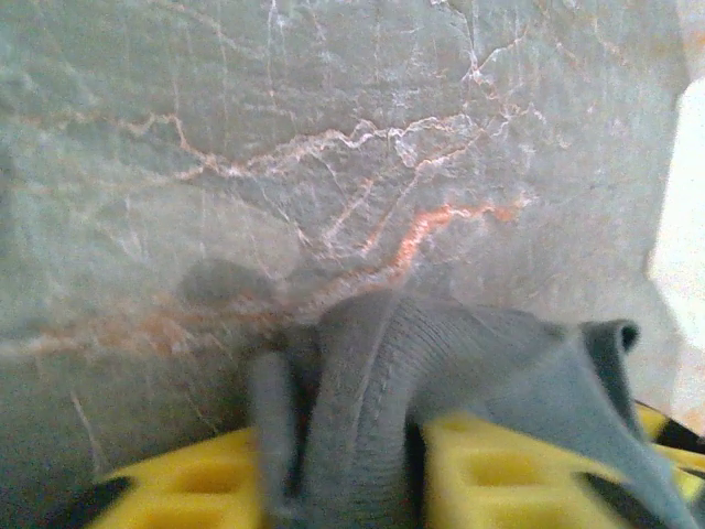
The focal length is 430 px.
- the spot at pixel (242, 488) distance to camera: 6.3cm
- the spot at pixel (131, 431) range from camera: 7.4cm
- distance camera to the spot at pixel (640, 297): 36.1cm
